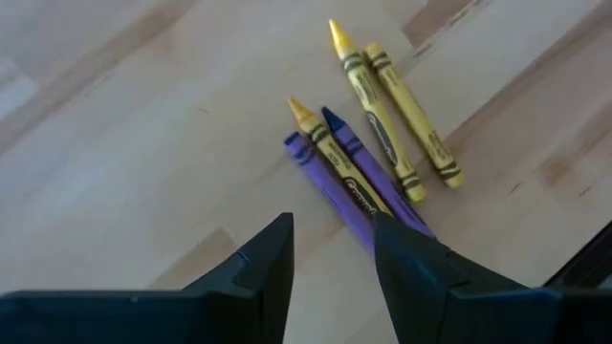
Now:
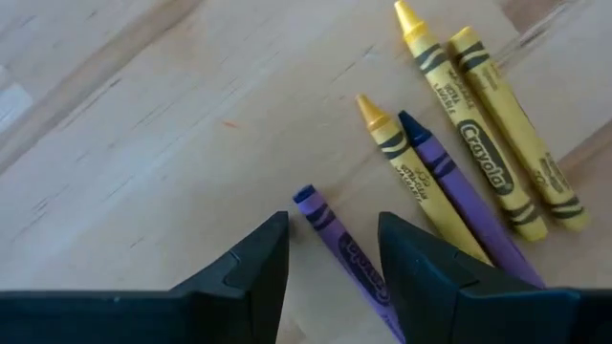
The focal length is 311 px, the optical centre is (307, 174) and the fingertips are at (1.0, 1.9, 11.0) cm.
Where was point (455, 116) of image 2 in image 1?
[366, 106]
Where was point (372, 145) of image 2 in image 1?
[304, 131]
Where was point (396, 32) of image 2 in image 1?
[329, 41]
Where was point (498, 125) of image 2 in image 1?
[401, 111]
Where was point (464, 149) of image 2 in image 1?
[371, 132]
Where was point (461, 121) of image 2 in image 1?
[367, 112]
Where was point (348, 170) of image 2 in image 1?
[284, 152]
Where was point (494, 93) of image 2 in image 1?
[395, 88]
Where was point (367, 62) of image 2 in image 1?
[305, 65]
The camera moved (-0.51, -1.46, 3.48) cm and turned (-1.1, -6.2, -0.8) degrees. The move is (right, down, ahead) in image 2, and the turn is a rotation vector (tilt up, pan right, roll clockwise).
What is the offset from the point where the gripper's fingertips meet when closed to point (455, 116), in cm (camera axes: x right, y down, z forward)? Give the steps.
In image 1: (366, 106)
Lens distortion: small
With the camera's turn undone = (366, 106) rotated by (1.1, 6.2, 0.8) degrees = (403, 99)
Parallax in x = 403 - 455 = -52 px
Pixels from centre = 403 - 307 = 96 px
Depth = (focal length * move right - pixels from centre * move ahead) / parallax = (311 * (-0.51) - 96 * 3.48) / (-52) = (-158.61 - 334.08) / (-52) = -492.69 / (-52) = 9.5 cm
Right of the camera = (x - centre x) * depth / focal length = (455 - 307) * 9.5 / 311 = 4.5 cm
Down from the camera = (y - centre y) * depth / focal length = (116 - 174) * 9.5 / 311 = -1.8 cm
Offset = (right, down, depth) - fingertips = (4.5, -1.8, 9.5) - (1.0, 1.9, 11.0) = (3.5, -3.7, -1.5) cm
Between the fingers? no
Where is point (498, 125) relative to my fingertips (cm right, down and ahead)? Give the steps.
In image 1: (401, 111)
Lens distortion: small
With the camera's turn undone = (401, 111) rotated by (1.1, 6.2, 0.8) degrees = (441, 104)
Parallax in x = 441 - 498 = -57 px
Pixels from centre = 441 - 307 = 134 px
Depth = (focal length * move right - pixels from centre * move ahead) / parallax = (311 * (-0.51) - 134 * 3.48) / (-57) = (-158.61 - 466.32) / (-57) = -624.93 / (-57) = 11.0 cm
Right of the camera = (x - centre x) * depth / focal length = (498 - 307) * 11.0 / 311 = 6.8 cm
Down from the camera = (y - centre y) * depth / focal length = (125 - 174) * 11.0 / 311 = -1.7 cm
Offset = (right, down, depth) - fingertips = (6.8, -1.7, 11.0) - (1.0, 1.9, 11.0) = (5.8, -3.6, 0.0) cm
Between the fingers? no
